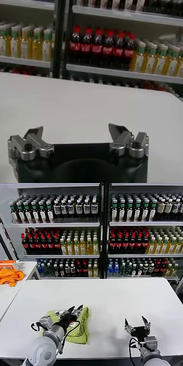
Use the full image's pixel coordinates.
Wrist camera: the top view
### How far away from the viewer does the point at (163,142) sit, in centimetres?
38.7 cm.

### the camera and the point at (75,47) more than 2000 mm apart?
No.

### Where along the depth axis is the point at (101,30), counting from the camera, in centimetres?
106.0 cm.

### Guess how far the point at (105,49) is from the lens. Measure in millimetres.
1088 mm.

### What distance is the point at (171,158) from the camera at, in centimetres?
34.3 cm.

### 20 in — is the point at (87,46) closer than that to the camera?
No.

